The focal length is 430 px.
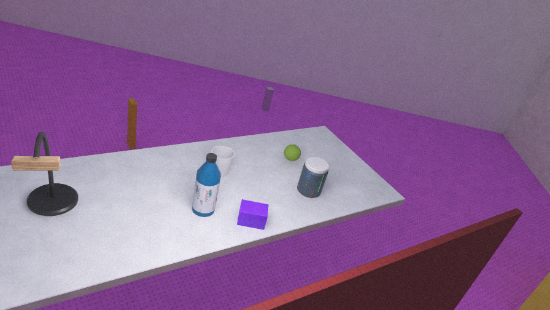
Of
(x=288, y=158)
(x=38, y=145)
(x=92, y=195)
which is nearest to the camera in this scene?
(x=38, y=145)

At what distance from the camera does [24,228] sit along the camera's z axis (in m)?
1.094

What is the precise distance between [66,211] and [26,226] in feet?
0.329

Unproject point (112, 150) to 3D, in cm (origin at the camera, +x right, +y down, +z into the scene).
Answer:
(-102.6, -2.9, 268.7)

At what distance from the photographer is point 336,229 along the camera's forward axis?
2521mm

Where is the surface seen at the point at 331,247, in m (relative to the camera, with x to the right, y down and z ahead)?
(0.318, 0.517, 2.389)

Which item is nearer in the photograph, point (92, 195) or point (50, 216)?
point (50, 216)

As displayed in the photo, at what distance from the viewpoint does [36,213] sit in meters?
1.134

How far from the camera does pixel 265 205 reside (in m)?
1.286

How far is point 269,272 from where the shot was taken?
214.5cm

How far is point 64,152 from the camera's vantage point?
8.445 ft

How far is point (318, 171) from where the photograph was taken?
1.389 meters

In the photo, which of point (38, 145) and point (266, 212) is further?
point (266, 212)

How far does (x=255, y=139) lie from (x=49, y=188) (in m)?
0.756

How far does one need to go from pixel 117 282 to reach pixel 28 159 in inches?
14.05

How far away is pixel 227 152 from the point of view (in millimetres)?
1456

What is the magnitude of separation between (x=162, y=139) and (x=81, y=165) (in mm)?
1573

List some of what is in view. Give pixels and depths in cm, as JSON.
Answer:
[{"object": "jar", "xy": [313, 177], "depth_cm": 140.0}, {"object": "block", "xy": [253, 214], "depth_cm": 124.6}, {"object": "bottle", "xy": [206, 187], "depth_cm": 120.6}, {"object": "cup", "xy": [223, 154], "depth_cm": 146.2}]
